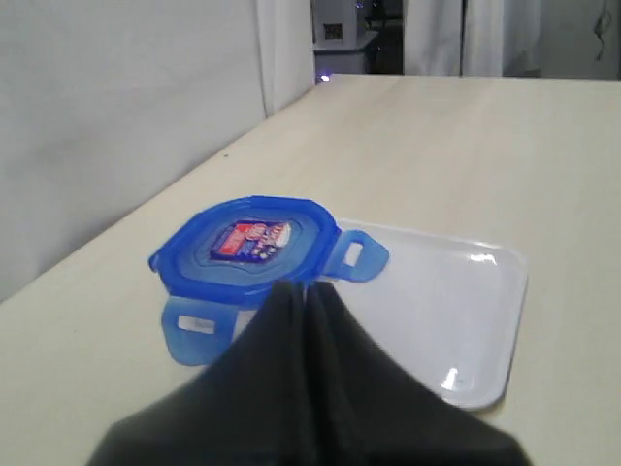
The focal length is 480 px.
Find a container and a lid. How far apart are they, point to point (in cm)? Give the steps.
Container: at (218, 266), depth ≈ 21.7 cm
Lid: at (246, 243), depth ≈ 23.0 cm
Difference in the image plane ≈ 1.5 cm
Depth difference = 23.0 - 21.7 = 1.3 cm
Distance = sqrt(difference in the image plane^2 + depth difference^2) = sqrt(1.5^2 + 1.3^2) = 2.0 cm
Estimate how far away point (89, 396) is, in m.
0.38
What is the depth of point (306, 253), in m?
0.22
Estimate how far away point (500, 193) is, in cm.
55.5
